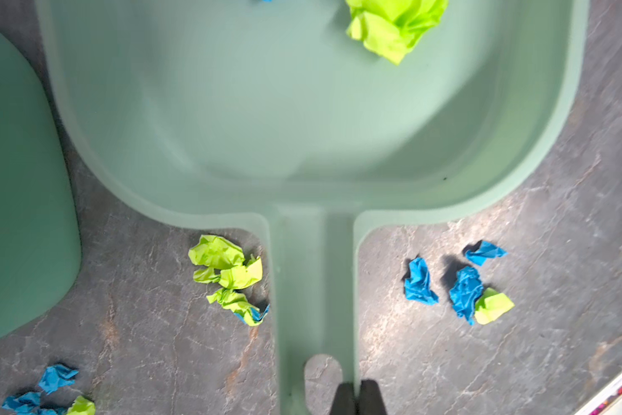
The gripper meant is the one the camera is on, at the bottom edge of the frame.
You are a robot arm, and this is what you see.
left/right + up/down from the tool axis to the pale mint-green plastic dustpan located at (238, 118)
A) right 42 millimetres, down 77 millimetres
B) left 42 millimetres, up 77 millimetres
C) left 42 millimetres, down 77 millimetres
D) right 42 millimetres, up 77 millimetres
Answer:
B
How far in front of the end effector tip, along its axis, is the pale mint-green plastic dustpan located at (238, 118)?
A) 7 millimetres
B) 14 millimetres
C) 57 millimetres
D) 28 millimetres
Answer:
C
